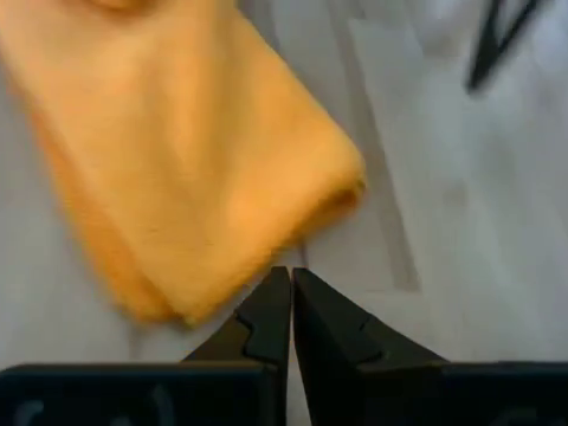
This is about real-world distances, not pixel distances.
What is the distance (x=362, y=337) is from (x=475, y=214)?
139 mm

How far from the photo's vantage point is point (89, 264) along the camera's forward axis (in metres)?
0.12

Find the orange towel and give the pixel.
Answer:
[170,155]

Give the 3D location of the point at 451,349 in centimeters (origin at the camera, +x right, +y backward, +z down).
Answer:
(6.2, -14.5, 5.1)

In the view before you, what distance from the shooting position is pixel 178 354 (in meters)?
0.12

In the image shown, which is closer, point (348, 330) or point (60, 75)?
point (348, 330)

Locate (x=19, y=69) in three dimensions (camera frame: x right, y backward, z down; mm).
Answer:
(-98, -134, -53)

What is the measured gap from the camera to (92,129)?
0.424 feet

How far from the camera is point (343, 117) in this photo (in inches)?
7.29

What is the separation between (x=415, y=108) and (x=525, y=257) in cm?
8.9

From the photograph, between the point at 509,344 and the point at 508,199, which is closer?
the point at 509,344

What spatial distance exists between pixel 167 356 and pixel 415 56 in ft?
0.68

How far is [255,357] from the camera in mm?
58

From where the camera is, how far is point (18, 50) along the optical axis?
137 mm

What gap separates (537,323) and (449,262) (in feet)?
0.14

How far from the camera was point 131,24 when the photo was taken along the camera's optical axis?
16.0 cm

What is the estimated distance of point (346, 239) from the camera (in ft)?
0.50
